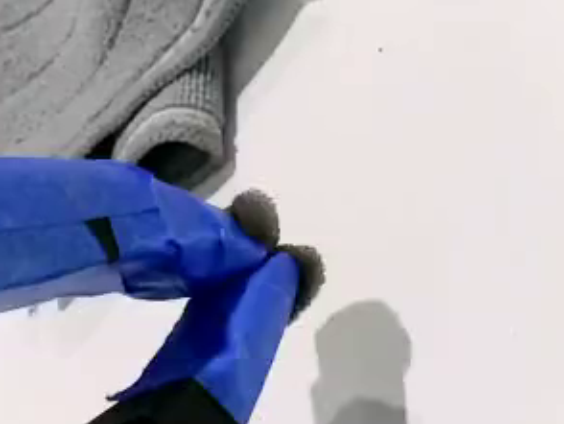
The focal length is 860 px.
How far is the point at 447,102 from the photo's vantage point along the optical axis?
6.10 inches

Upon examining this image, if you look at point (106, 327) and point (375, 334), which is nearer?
point (375, 334)

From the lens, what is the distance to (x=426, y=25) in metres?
0.163

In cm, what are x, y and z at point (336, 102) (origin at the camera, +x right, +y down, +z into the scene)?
(1.1, -2.2, 17.6)

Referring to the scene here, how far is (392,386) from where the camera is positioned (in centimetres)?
14.9

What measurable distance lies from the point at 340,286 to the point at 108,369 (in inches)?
2.72

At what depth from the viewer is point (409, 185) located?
157 mm

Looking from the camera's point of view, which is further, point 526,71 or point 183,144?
point 183,144

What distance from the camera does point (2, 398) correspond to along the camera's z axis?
23.1 centimetres

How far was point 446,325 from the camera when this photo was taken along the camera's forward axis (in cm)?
14.4

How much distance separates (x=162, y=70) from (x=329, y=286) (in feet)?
0.202

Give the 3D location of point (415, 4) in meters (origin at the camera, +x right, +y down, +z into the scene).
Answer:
(0.026, -0.041, 0.167)

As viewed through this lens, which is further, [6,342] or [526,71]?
[6,342]

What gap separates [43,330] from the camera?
0.744 ft

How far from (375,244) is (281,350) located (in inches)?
1.14

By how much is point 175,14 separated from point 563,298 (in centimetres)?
10.6

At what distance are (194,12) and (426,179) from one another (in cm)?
6.7

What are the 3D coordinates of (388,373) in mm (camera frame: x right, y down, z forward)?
(18, 28, 150)

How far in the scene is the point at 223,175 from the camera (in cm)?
19.4

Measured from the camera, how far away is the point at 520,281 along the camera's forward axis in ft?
0.445
